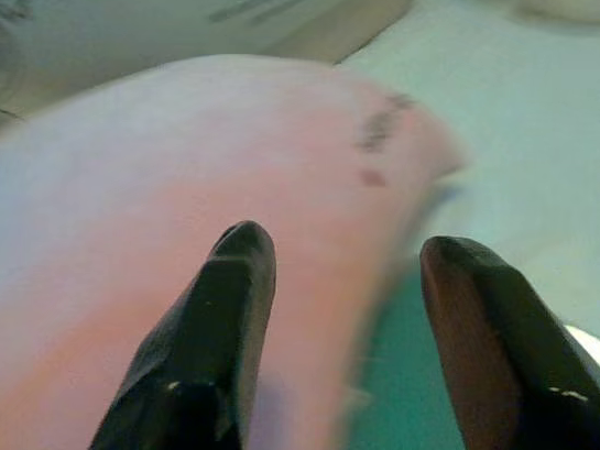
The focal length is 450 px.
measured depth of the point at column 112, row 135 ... 228 mm
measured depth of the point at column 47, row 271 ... 171 mm
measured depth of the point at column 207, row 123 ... 231 mm
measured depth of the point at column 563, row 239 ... 347 mm
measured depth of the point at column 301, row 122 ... 242 mm
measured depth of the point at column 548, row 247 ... 341 mm
